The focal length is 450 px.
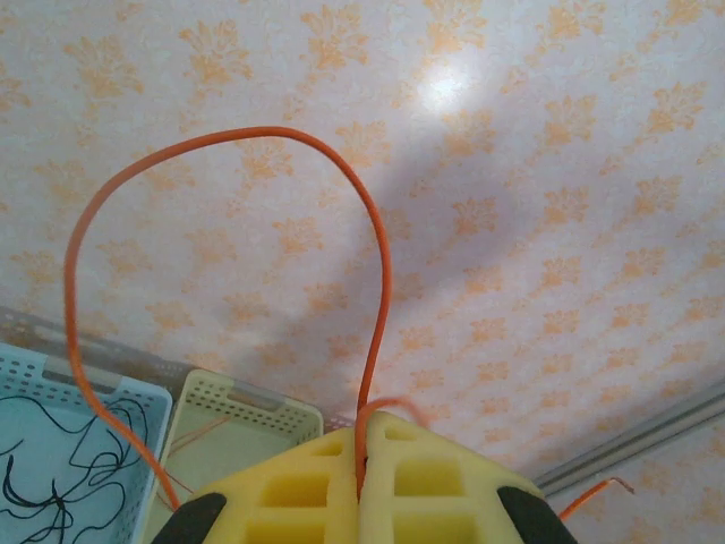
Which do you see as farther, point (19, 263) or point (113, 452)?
point (113, 452)

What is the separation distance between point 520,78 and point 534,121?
1.72 inches

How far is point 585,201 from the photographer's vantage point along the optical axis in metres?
0.46

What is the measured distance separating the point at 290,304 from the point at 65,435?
12.22 inches

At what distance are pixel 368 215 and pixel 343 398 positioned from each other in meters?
0.33

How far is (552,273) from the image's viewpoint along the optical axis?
1.720ft

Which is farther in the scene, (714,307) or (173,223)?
(714,307)

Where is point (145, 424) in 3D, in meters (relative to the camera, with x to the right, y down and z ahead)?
(-0.270, 0.193, 0.564)

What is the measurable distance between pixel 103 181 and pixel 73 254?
0.346 feet

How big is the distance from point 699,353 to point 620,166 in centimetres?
38.4

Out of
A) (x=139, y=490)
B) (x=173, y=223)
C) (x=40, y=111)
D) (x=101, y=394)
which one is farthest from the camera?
(x=101, y=394)

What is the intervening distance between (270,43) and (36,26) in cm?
17.3

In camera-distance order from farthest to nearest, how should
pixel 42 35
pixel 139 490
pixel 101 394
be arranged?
pixel 101 394 > pixel 139 490 > pixel 42 35

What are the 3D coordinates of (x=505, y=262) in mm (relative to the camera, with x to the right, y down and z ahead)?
(170, -12, 509)

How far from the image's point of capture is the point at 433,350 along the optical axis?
607mm

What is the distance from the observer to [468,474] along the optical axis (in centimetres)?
6.6

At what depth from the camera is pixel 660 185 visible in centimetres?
45.1

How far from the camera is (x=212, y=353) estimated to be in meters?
0.59

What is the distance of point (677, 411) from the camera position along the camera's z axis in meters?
0.72

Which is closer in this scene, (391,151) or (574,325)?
(391,151)

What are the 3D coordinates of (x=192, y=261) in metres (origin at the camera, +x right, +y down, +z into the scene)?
(-0.180, -0.013, 0.486)

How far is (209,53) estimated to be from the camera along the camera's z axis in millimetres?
351

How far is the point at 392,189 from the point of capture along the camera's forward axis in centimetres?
44.0
